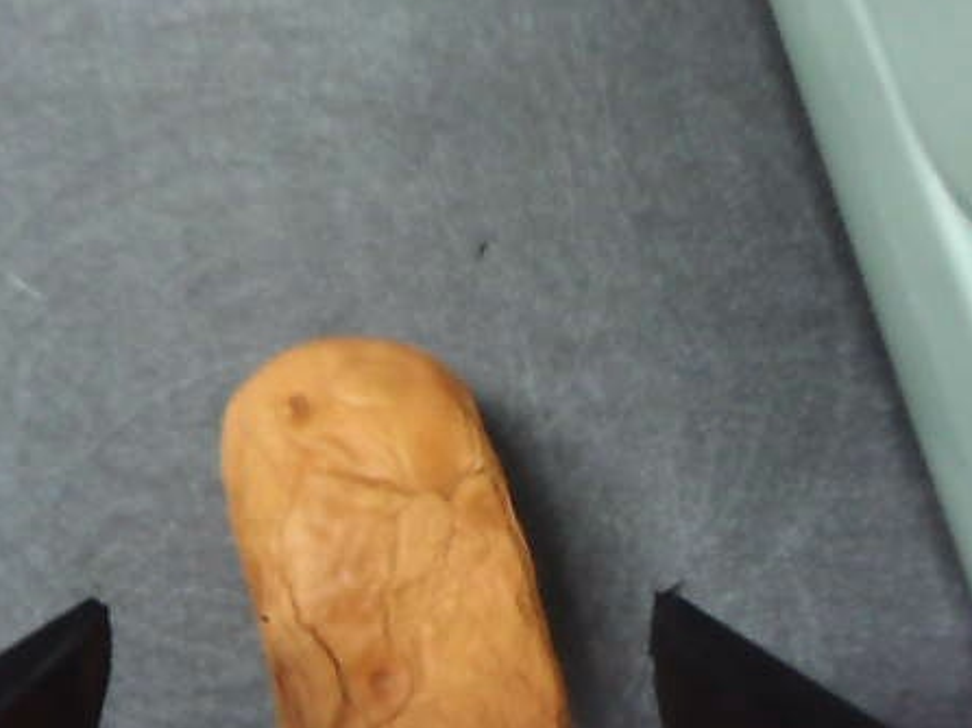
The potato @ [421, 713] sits 3.3 cm from the gripper's fingertips.
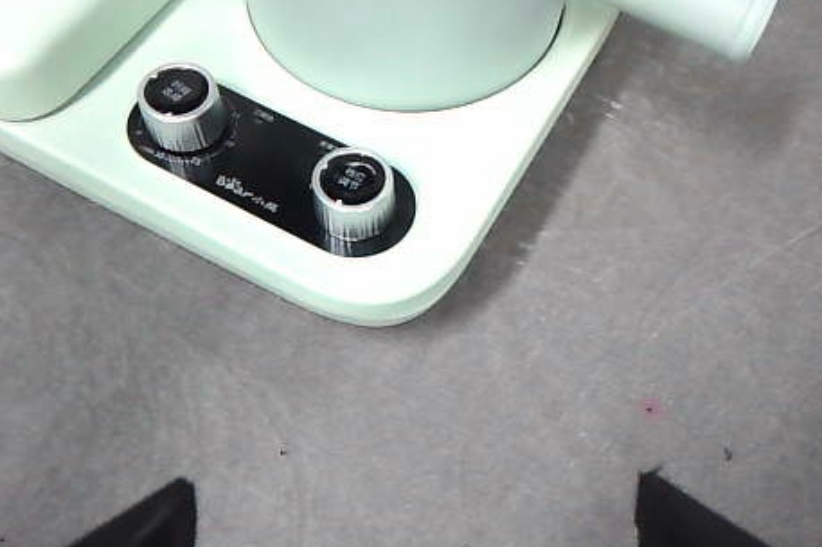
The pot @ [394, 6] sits 23.9 cm from the gripper's fingertips.
